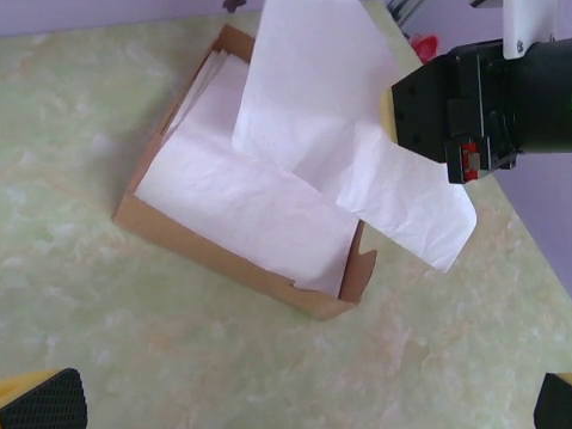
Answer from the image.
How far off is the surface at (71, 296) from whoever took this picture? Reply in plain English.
From where the picture was taken, the surface at (71, 296) is about 347 mm away.
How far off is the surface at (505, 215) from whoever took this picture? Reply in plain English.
From where the picture was taken, the surface at (505, 215) is about 614 mm away.
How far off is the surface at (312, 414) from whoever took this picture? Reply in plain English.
From where the picture was taken, the surface at (312, 414) is about 391 mm away.
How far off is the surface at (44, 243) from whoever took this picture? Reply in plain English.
From where the picture was taken, the surface at (44, 243) is about 353 mm away.
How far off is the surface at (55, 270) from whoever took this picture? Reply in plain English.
From where the picture was taken, the surface at (55, 270) is about 349 mm away.
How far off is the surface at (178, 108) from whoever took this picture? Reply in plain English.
From where the picture was taken, the surface at (178, 108) is about 430 mm away.
